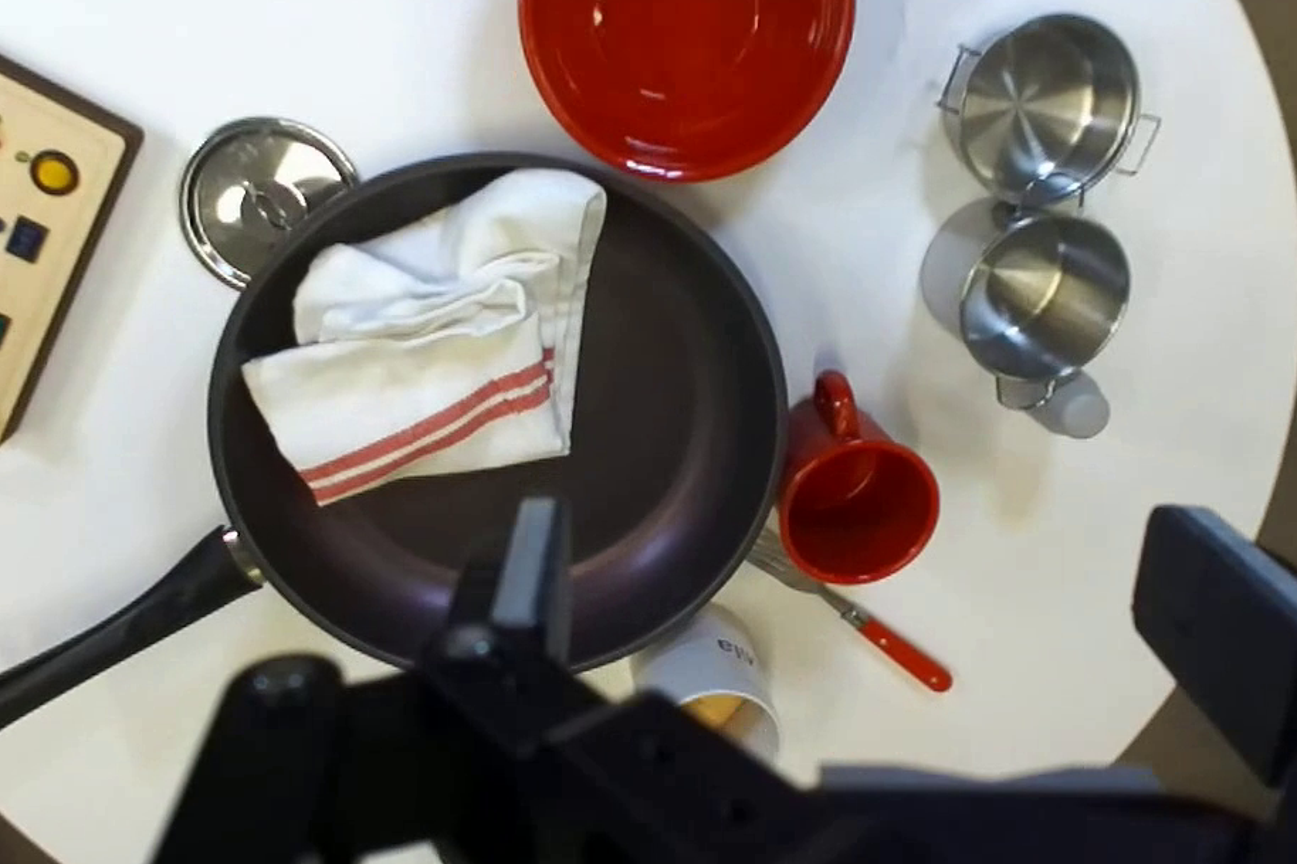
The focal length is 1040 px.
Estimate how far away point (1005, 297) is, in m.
0.58
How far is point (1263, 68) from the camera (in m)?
0.59
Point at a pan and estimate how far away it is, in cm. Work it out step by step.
Pixel: (661, 477)
Edge pixels: (310, 216), (368, 653)
Apparent size = sqrt((368 - 310)^2 + (653 - 216)^2) = 441 px
Actual size ≈ 24.5 cm
Depth = focal length * actual size / apparent size = 1040 * 24.5 / 441 = 57.8 cm
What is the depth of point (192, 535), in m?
0.62
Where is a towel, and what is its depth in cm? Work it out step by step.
Pixel: (422, 389)
Edge pixels: (243, 374), (583, 304)
Apparent size = sqrt((583 - 243)^2 + (374 - 304)^2) = 347 px
Actual size ≈ 18.2 cm
Depth = focal length * actual size / apparent size = 1040 * 18.2 / 347 = 54.5 cm
